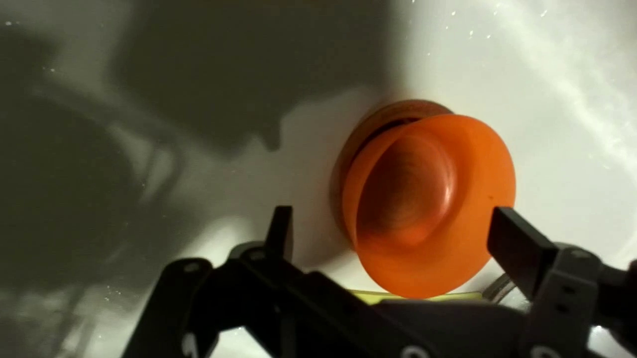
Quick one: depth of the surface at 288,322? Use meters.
roughly 0.095 meters
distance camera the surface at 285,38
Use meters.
roughly 0.190 meters
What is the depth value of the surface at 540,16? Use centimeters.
roughly 24.5 centimeters
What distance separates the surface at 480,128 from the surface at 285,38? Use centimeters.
roughly 13.1 centimeters
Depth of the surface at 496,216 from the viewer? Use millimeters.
roughly 153 millimeters
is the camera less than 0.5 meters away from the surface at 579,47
yes
